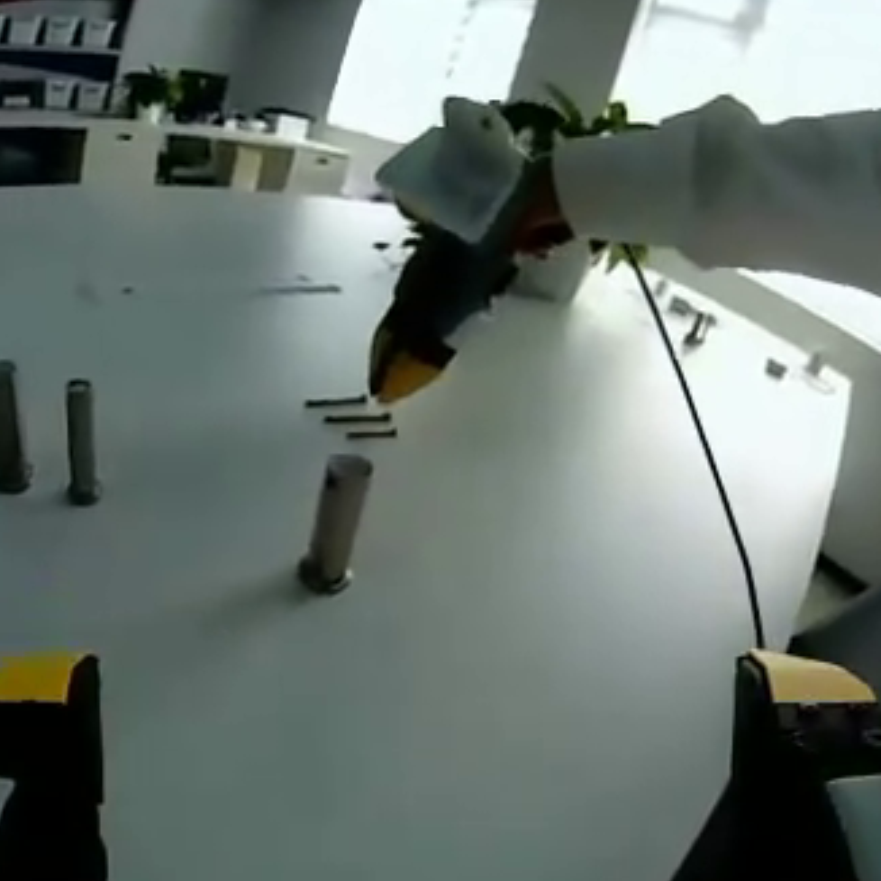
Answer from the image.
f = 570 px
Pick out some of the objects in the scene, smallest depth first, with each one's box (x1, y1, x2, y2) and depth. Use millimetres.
1. metal cylinder: [65, 378, 103, 505], 229 mm
2. metal cylinder: [297, 454, 373, 595], 249 mm
3. green potted plant: [122, 68, 178, 122], 2657 mm
4. white storage box: [8, 14, 41, 46], 3117 mm
5. white storage box: [81, 19, 116, 49], 3565 mm
6. white storage box: [76, 78, 111, 114], 3856 mm

